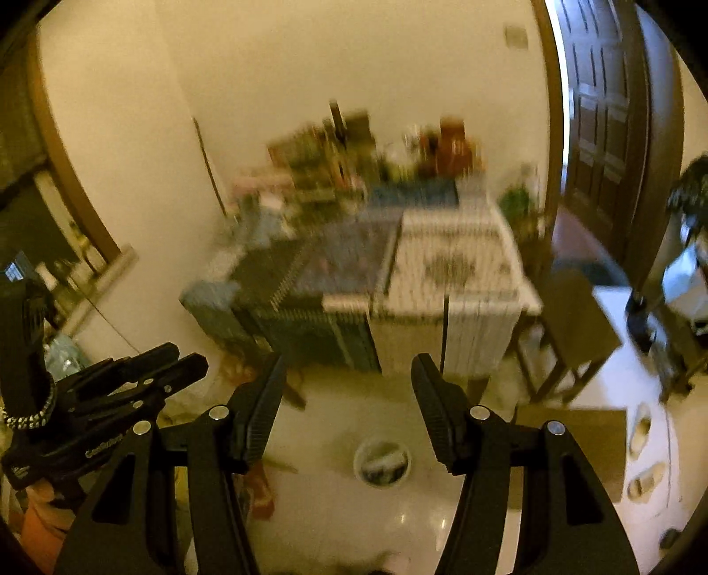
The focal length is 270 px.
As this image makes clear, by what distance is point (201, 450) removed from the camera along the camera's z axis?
0.201 ft

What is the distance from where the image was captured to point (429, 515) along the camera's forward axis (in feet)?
2.221

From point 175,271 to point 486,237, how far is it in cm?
117.5

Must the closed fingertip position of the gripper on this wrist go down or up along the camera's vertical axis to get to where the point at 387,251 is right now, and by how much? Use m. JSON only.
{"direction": "up", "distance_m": 0.122}

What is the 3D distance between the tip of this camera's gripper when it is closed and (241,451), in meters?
0.070

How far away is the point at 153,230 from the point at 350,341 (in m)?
0.968

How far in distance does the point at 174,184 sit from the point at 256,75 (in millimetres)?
595

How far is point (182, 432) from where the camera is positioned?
71 mm

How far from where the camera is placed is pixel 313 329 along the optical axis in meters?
0.525

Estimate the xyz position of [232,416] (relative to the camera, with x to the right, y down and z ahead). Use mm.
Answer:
(-38, 42, 80)

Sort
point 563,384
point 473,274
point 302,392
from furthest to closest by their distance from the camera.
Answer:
point 302,392 → point 563,384 → point 473,274

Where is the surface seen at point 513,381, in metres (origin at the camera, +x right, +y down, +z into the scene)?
(0.697, 0.369, 0.931)

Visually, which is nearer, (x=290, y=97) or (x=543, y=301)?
(x=543, y=301)

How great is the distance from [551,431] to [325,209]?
2.508 feet

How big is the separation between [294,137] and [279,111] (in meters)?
0.134

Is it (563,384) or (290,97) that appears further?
(290,97)

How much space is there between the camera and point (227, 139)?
1039 mm

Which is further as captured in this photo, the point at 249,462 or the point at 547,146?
the point at 547,146

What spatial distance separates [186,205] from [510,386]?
1.626 meters

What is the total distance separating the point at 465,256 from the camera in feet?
1.571

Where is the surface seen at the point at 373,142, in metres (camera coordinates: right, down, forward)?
(0.082, -0.436, 0.703)

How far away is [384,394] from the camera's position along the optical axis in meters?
1.070

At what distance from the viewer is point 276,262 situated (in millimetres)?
633

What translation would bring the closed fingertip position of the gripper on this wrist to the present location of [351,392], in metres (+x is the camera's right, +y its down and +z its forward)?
(0.025, 0.390, 0.984)

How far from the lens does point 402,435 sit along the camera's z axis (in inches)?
36.49

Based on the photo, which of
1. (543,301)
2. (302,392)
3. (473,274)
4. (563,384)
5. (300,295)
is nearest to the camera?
(473,274)

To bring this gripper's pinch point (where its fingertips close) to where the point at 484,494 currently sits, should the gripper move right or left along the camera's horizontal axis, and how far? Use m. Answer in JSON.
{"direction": "right", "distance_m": 0.034}
